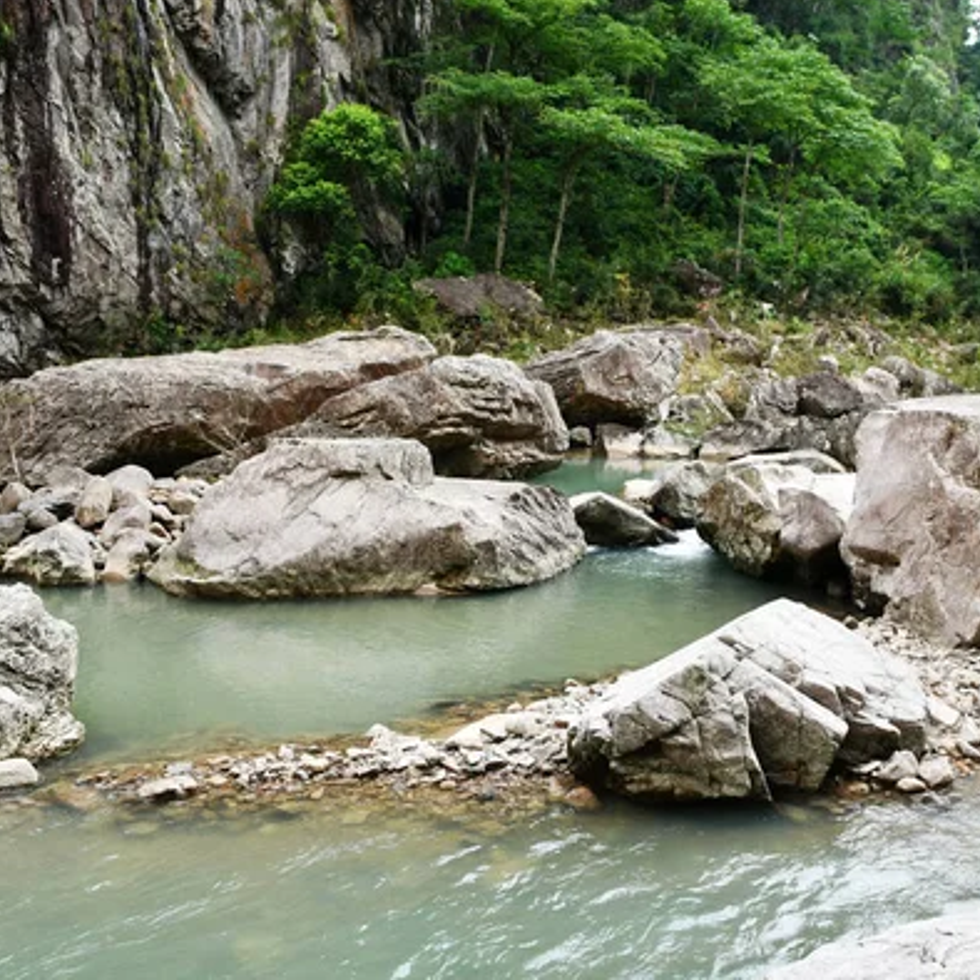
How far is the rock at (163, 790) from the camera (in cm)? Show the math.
Edges: (136, 792), (198, 784)
True span ≈ 35.0 cm
Apparent span = √((198 − 136)² + (792 − 784)²) = 63 px
Focal length ≈ 990 px
Distance = focal length × true span / apparent span = 990 × 35.0 / 63 = 550.0 cm
